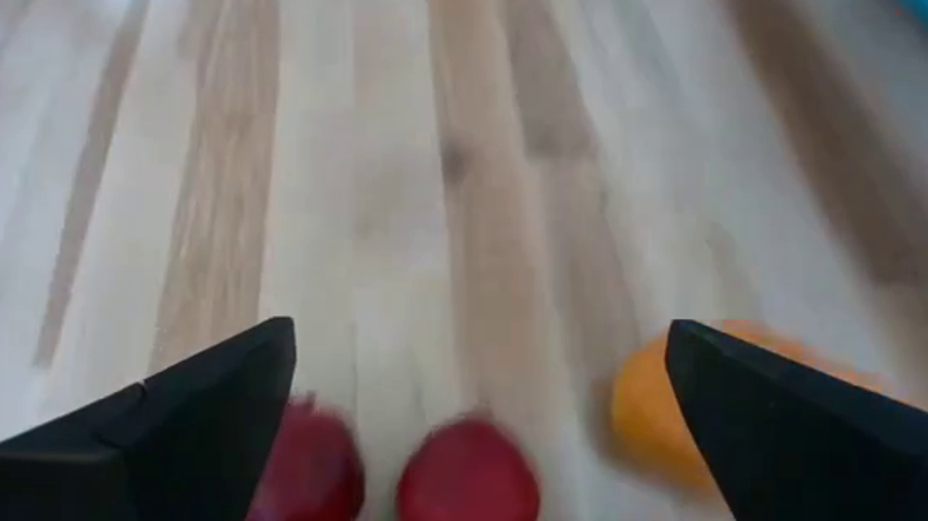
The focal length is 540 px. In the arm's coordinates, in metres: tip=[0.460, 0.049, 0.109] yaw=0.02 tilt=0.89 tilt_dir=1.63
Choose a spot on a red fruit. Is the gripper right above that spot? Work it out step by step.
Red fruit: at (467, 497)
Going straight down, the gripper lands at: (480, 428)
Offset right in the image ≈ -0.004 m
Offset up in the image ≈ -0.021 m
Image right, in the arm's axes = (cos(yaw), sin(yaw)) = (cos(0.02), sin(0.02)) = (1.000, 0.020)
Image up, in the arm's axes = (-sin(yaw), cos(yaw)) = (-0.020, 1.000)
Move = offset right × image right + offset up × image up = -0.004 × (1.000, 0.020) + (-0.021) × (-0.020, 1.000) = (-0.004, -0.021) m
Target = tip + move = (0.460, 0.049) + (-0.004, -0.021) = (0.456, 0.028) m
Length of the move = √((-0.004)² + (-0.021)²) = 0.021 m
Lined up (within 0.02 m)? 0.021 ≥ 0.02, so no
